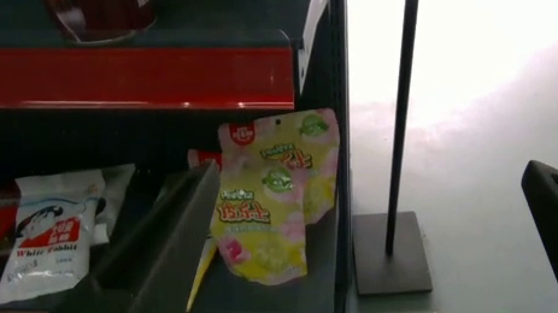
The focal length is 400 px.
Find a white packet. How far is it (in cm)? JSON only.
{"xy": [46, 267], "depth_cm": 60.9}
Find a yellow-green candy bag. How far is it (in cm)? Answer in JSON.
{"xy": [258, 223], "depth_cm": 53.9}
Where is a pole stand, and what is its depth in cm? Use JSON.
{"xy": [394, 273], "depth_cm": 117.4}
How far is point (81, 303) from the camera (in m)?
0.071
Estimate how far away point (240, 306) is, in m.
0.583
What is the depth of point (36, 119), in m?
0.702
